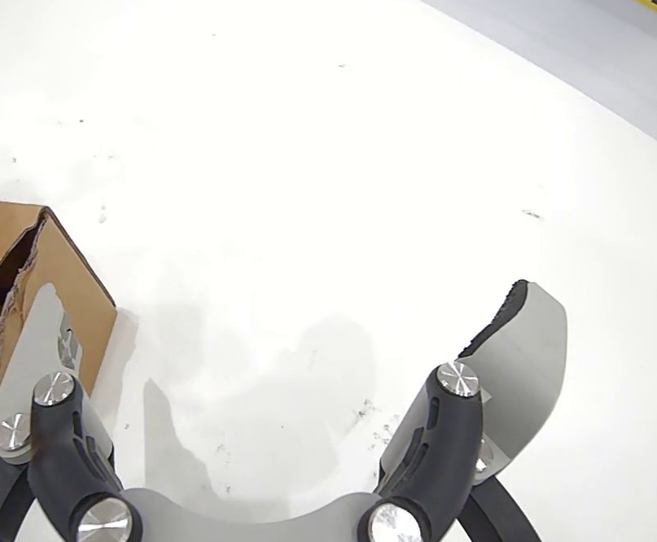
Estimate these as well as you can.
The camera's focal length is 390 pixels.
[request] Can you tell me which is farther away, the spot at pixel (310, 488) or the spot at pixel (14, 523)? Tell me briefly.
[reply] The spot at pixel (310, 488).
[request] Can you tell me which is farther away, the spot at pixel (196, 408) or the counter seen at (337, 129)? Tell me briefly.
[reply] The counter seen at (337, 129).
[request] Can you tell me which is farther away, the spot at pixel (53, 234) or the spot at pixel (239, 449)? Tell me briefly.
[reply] The spot at pixel (239, 449).
